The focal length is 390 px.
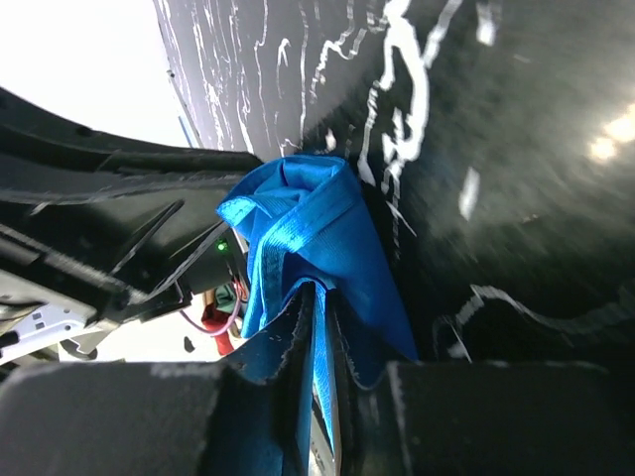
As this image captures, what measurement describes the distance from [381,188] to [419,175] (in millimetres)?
18

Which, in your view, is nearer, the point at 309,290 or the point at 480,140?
the point at 480,140

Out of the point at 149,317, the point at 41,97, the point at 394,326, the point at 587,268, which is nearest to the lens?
the point at 587,268

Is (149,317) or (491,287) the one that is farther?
(149,317)

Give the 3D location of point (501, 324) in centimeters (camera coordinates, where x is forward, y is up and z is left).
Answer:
(7.6, -1.6, -3.5)

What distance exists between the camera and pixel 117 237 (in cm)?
17.8

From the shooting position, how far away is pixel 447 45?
2.55 inches

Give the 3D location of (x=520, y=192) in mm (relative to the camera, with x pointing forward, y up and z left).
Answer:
(61, 8, -32)

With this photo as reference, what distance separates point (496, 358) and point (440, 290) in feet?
0.06

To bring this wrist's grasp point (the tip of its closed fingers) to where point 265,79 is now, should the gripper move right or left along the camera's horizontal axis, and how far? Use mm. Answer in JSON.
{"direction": "left", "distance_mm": 21}

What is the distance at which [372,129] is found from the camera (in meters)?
0.10

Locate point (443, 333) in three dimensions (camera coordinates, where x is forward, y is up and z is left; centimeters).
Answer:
(9.8, -2.3, -3.1)

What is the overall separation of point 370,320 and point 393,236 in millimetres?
25

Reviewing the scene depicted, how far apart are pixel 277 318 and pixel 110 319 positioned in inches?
4.63

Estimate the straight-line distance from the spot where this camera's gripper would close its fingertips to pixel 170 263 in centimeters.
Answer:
8.5

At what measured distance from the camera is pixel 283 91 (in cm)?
14.6

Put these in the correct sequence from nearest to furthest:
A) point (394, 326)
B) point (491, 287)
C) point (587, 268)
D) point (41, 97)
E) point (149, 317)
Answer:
point (587, 268)
point (491, 287)
point (394, 326)
point (149, 317)
point (41, 97)

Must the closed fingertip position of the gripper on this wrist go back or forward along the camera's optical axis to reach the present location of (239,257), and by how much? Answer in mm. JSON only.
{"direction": "forward", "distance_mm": 308}

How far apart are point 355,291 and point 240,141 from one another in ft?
0.56

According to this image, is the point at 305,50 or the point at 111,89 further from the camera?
the point at 111,89

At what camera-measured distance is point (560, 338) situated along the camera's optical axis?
0.209 ft

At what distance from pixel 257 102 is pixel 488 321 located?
14.8 cm

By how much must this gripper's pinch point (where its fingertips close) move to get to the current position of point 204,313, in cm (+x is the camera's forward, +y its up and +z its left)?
(57.4, -11.4, 21.6)

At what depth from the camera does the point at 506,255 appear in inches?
2.70

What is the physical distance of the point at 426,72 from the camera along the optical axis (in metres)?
0.07

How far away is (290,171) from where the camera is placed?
5.39 inches

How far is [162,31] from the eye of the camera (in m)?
0.45
